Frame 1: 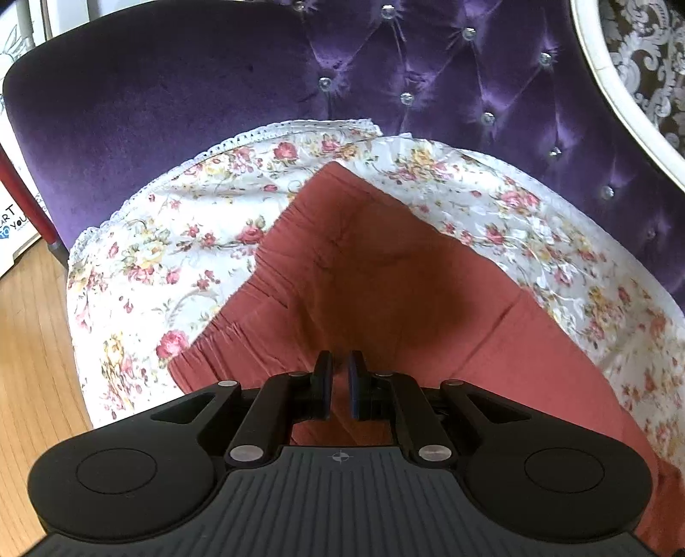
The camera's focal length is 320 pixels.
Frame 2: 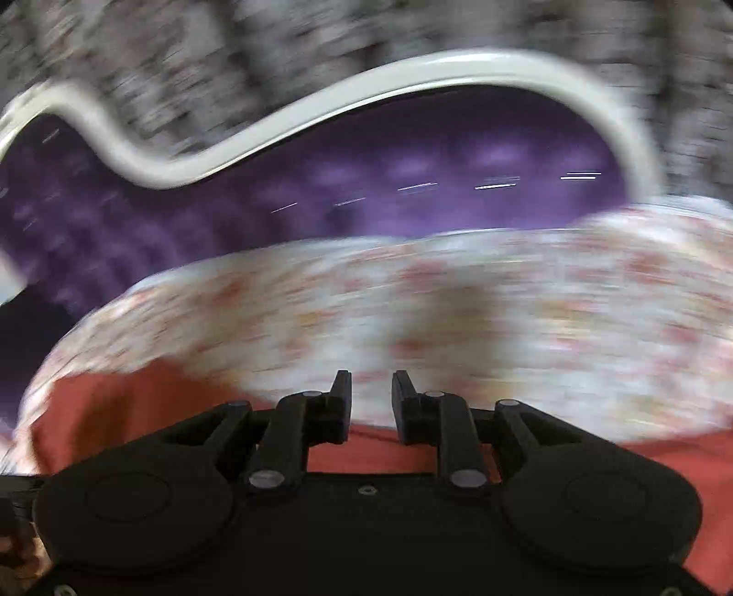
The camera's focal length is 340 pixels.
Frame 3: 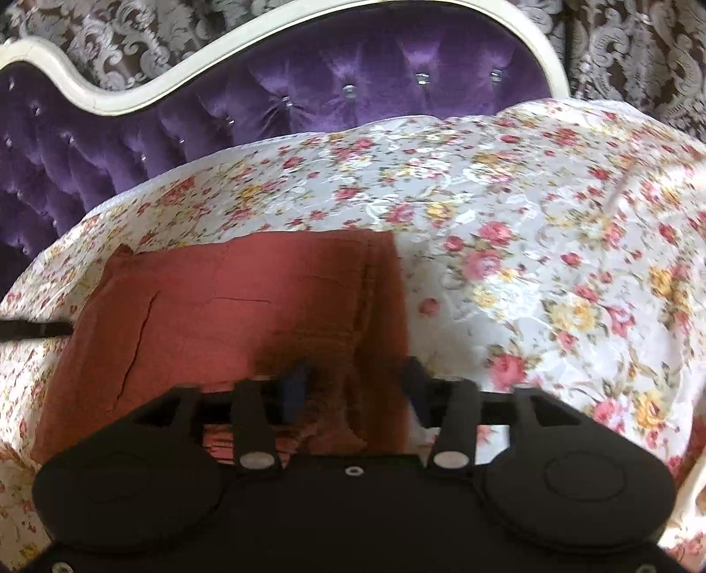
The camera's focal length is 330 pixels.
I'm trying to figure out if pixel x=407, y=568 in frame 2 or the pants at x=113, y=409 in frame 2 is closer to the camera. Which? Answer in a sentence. Pixel x=407, y=568 in frame 2 is closest.
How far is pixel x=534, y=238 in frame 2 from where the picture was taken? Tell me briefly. Roughly 35 centimetres from the viewpoint.
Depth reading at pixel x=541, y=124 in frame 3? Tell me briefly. Maybe 33 centimetres.
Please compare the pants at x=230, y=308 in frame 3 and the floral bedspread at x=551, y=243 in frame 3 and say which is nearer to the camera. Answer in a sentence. The pants are closer to the camera.
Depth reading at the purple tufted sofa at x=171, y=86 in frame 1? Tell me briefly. Depth: 23 centimetres.
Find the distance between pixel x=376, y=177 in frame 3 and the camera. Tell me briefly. Somewhere near 31 centimetres.
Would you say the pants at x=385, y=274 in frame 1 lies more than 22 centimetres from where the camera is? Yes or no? No.
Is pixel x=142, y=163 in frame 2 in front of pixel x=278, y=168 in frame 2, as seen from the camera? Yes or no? No.
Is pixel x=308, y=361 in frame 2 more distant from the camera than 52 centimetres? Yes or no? No.
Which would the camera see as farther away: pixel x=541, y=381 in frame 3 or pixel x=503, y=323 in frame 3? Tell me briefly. Looks like pixel x=503, y=323 in frame 3.
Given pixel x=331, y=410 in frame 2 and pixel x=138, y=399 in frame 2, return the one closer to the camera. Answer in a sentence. Pretty sure it's pixel x=331, y=410 in frame 2.
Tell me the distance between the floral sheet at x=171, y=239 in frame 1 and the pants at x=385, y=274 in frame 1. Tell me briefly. About 18 centimetres apart.
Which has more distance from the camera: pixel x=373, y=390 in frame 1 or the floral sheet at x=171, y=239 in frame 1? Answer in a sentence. The floral sheet at x=171, y=239 in frame 1 is the more distant one.
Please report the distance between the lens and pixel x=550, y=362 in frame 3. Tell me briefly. Around 16 centimetres.
